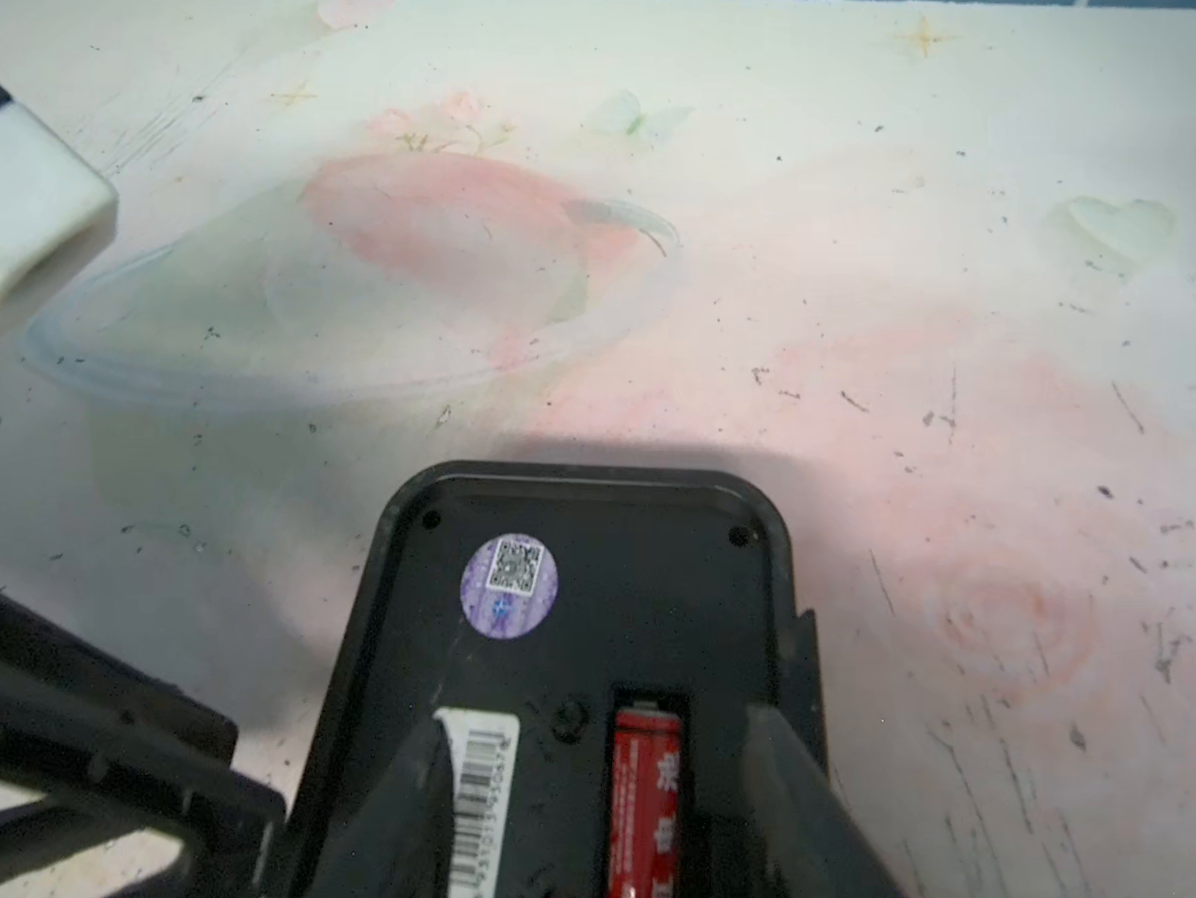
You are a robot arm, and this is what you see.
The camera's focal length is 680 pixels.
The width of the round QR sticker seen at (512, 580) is 2 centimeters.
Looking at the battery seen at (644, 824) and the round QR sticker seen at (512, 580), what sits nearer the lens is the battery.
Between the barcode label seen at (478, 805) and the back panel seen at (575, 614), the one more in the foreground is the barcode label.
